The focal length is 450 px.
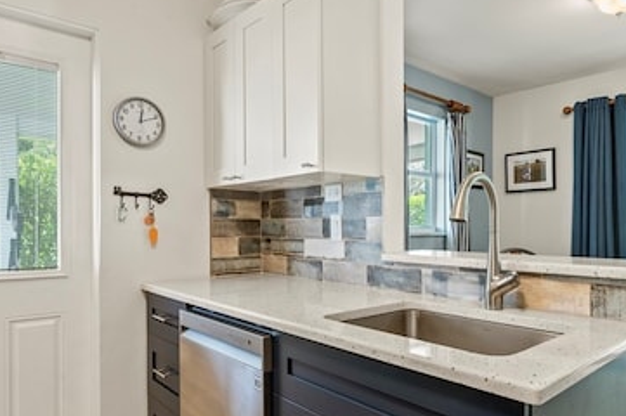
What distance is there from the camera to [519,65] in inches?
141

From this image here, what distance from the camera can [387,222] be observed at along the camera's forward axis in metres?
1.97

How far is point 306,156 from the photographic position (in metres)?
1.86

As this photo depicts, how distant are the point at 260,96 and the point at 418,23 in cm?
144

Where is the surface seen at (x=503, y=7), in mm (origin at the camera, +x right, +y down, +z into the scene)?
(1160, -1200, 2709)

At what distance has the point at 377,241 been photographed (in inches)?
78.6

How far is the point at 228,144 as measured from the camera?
2.34 metres

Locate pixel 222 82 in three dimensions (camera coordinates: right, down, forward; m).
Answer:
(-0.44, -0.63, 2.39)

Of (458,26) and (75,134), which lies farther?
(458,26)

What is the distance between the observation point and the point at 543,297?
54.5 inches

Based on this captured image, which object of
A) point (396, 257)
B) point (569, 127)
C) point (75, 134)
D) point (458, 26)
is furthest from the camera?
point (569, 127)

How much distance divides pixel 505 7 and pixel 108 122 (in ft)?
7.55

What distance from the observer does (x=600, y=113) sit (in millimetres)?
3524

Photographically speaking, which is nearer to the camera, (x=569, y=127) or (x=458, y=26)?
(x=458, y=26)

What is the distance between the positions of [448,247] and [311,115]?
243cm

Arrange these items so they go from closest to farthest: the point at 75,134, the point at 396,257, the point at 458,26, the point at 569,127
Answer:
the point at 396,257, the point at 75,134, the point at 458,26, the point at 569,127

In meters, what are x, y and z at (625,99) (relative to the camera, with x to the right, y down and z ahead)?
(2.44, -0.84, 3.39)

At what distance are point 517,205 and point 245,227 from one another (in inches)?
110

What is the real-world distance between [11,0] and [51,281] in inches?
46.5

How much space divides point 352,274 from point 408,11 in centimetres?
173

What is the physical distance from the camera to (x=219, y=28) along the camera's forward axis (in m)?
2.44

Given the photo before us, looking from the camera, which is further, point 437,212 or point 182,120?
point 437,212

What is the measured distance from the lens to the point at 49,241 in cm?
215
